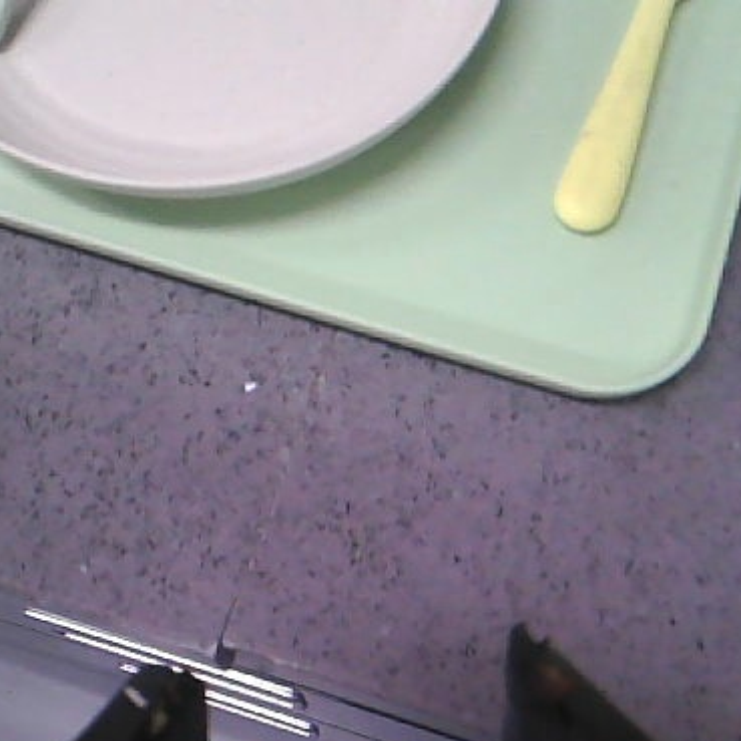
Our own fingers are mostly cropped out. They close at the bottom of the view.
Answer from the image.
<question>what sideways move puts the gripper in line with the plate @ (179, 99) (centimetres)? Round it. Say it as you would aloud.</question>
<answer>left by six centimetres</answer>
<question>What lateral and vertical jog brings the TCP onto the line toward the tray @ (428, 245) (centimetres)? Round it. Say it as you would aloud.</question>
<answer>right by three centimetres and up by two centimetres</answer>
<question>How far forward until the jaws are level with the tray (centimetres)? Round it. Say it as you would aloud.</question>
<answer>twenty-four centimetres</answer>
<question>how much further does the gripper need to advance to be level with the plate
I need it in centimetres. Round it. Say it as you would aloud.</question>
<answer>twenty-eight centimetres</answer>
